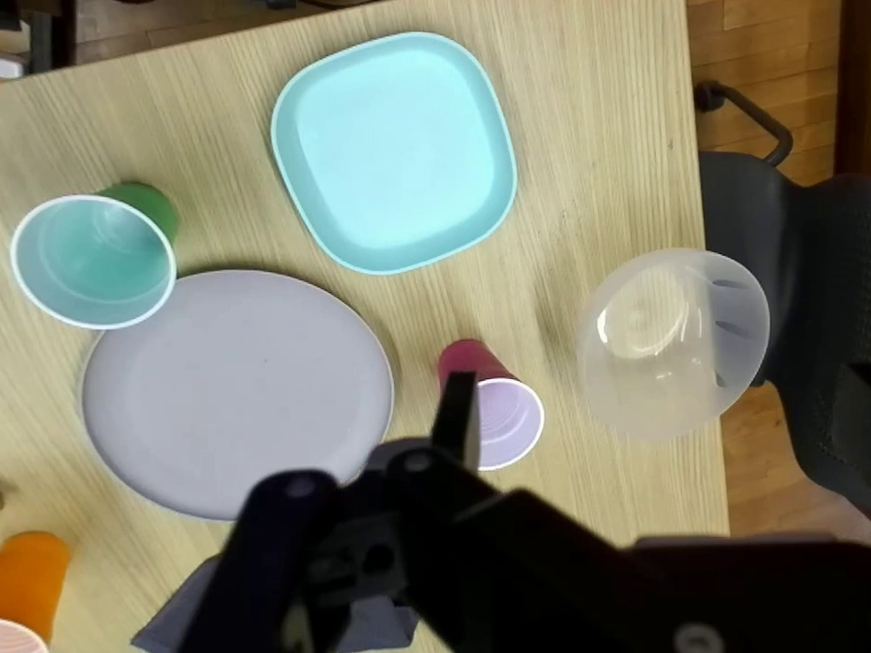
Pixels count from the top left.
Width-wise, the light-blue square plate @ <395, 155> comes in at 0.190 m.
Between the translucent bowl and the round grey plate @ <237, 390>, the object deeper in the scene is the translucent bowl.
